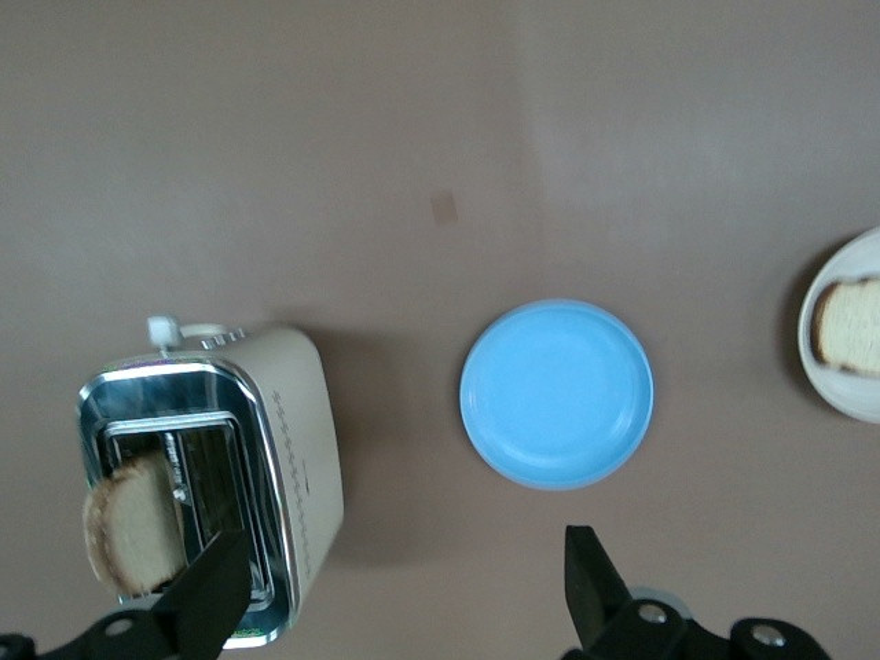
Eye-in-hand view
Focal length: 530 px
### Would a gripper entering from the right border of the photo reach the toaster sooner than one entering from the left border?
no

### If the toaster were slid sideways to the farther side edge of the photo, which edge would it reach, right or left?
right

